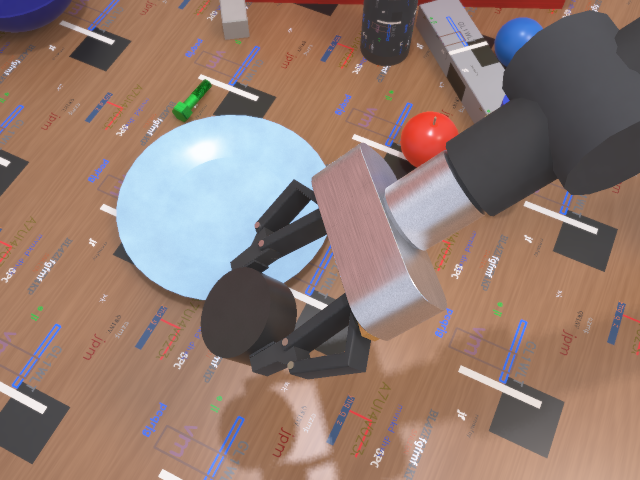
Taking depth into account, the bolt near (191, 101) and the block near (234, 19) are 12 cm apart.
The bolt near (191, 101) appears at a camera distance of 72 cm.
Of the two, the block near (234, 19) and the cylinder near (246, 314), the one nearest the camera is the cylinder.
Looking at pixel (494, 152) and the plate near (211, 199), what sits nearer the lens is pixel (494, 152).
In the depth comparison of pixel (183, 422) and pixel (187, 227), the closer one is pixel (183, 422).
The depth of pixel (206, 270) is 63 cm.
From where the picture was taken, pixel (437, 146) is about 65 cm away.
